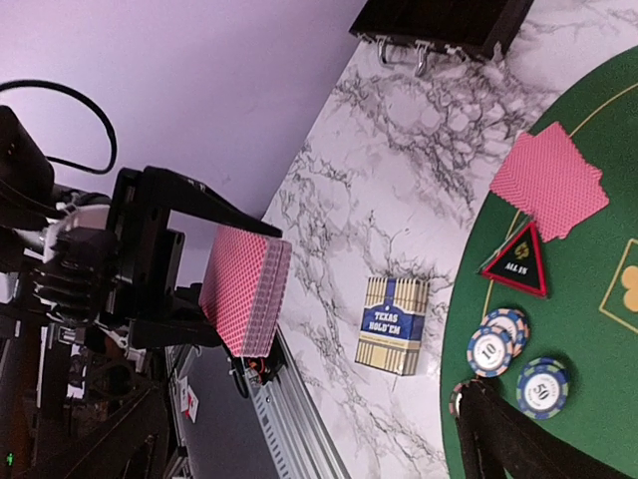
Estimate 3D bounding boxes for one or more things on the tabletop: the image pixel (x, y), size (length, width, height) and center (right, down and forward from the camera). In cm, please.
Texas Hold'em card box: [393, 324]; [8.8, 6.1, 2.1]; [7.4, 8.3, 32.3] cm

